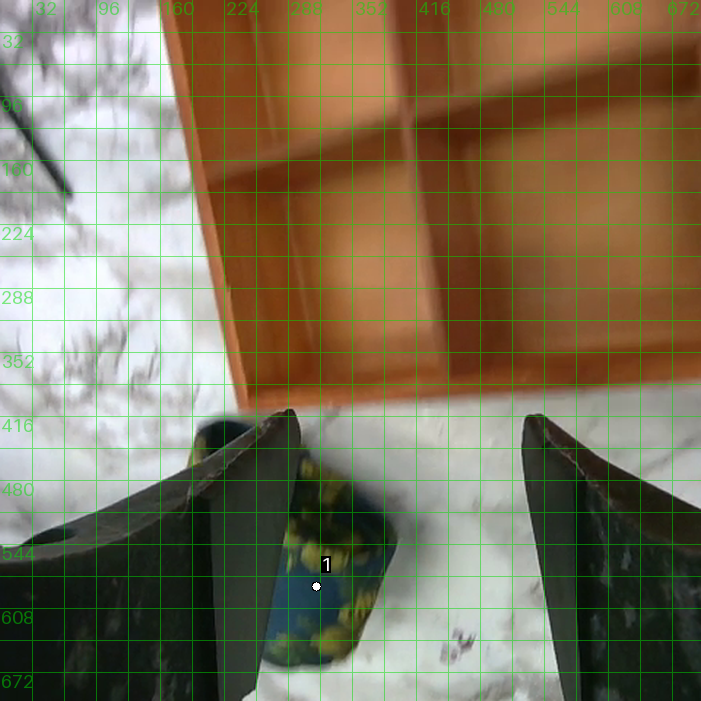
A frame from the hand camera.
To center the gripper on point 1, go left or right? Left
